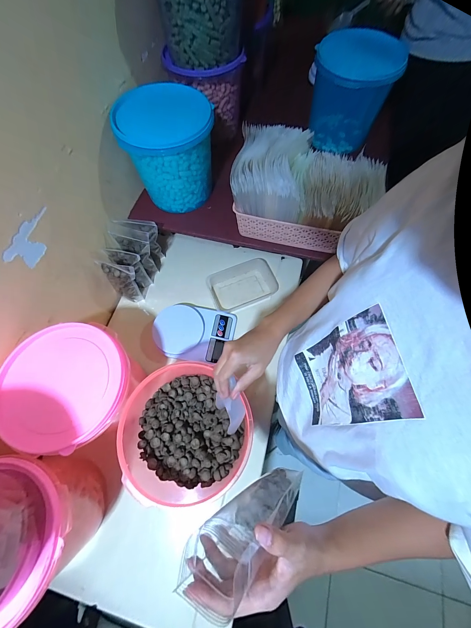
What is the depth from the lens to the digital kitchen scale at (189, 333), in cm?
61.7
